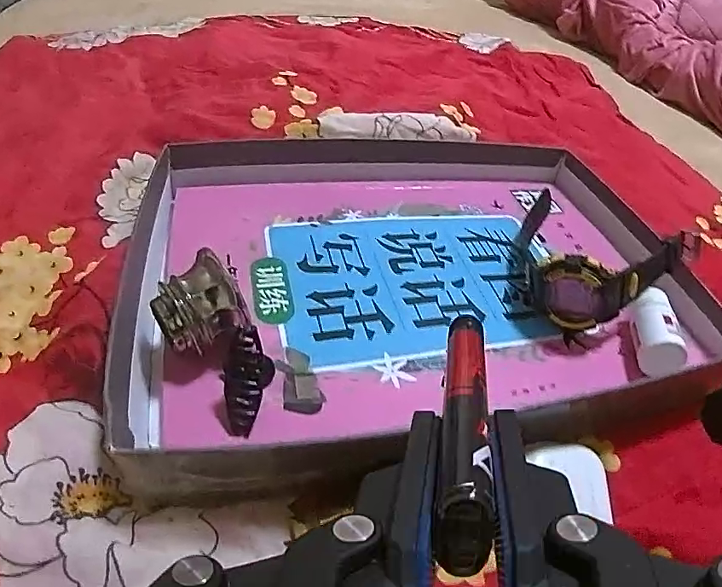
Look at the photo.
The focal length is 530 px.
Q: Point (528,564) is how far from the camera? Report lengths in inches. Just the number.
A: 2.8
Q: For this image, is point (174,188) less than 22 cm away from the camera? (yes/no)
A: No.
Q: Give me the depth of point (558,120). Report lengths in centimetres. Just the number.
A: 50.8
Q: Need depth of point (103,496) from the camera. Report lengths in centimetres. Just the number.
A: 17.3
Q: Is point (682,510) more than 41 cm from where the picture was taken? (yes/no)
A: No.
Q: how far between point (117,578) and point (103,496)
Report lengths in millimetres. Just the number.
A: 36
